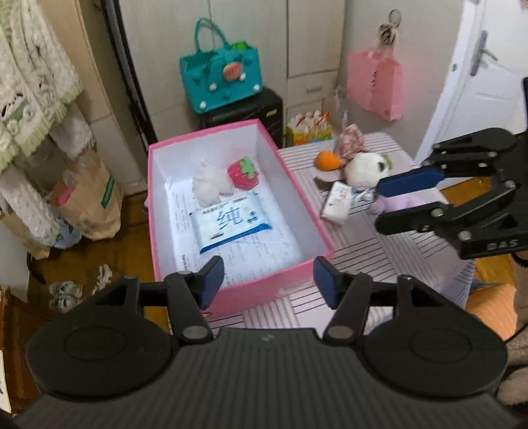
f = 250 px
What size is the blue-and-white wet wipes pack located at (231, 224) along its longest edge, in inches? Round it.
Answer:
Approximately 5 in.
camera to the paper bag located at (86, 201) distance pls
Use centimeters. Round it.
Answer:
Close to 81 cm.
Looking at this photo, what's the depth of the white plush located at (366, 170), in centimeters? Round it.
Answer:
42 cm or so.
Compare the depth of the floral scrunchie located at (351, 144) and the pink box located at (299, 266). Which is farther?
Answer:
The floral scrunchie.
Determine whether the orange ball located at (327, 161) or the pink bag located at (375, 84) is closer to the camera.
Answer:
The orange ball is in front.
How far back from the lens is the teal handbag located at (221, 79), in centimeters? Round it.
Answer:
Estimated at 82 cm.
